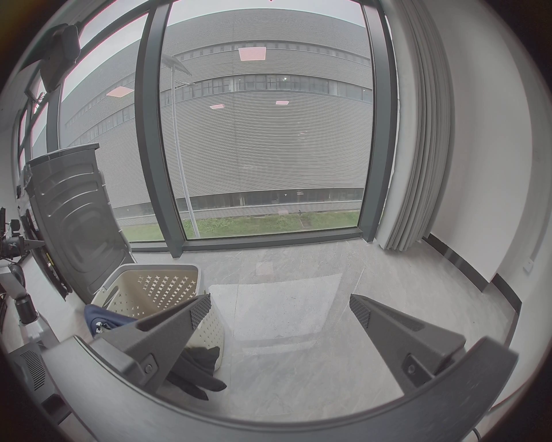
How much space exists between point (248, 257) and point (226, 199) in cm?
41.7

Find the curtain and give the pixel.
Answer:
(420, 144)

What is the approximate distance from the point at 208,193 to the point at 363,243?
1.206 m

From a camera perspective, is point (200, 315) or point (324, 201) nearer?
point (200, 315)

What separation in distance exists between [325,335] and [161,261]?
113.7 centimetres

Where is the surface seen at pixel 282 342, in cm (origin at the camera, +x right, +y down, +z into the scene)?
(2.3, 48.5, 49.6)

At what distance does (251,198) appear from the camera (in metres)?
1.002

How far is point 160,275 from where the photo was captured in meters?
0.424

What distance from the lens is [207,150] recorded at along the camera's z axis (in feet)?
2.705

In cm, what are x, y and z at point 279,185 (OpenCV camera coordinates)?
(2.0, -23.5, 97.9)

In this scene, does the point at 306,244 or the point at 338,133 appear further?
the point at 306,244

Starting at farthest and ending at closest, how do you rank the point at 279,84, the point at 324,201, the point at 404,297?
the point at 324,201 > the point at 279,84 > the point at 404,297

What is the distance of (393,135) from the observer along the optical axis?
2.360 feet

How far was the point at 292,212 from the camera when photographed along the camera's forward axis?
1.080 m

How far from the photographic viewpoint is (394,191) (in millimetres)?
825

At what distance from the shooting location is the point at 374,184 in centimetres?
94.7

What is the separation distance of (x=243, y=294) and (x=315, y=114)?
1116mm

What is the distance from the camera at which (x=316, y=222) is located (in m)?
1.143
